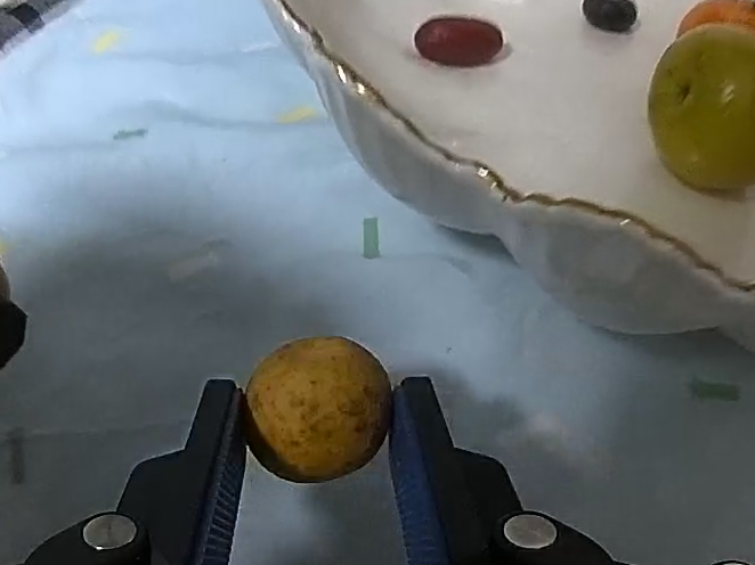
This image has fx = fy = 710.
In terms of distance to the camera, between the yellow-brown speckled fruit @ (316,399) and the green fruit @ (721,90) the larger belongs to the green fruit.
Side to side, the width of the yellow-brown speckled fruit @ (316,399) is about 2 centimeters.
